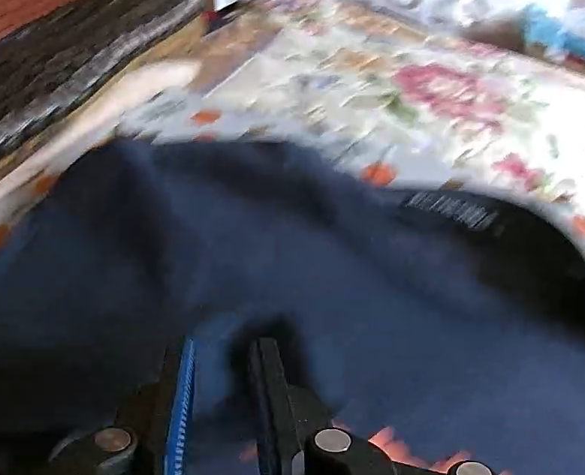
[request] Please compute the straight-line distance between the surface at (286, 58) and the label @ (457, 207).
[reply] Around 78.0 cm.
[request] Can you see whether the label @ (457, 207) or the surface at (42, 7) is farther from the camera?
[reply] The surface at (42, 7).
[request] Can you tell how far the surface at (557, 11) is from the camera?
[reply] Around 134.0 cm.
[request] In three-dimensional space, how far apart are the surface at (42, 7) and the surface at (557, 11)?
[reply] Around 160.9 cm.
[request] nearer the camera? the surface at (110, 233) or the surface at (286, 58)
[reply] The surface at (110, 233).
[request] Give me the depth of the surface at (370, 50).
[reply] Around 97.9 cm.
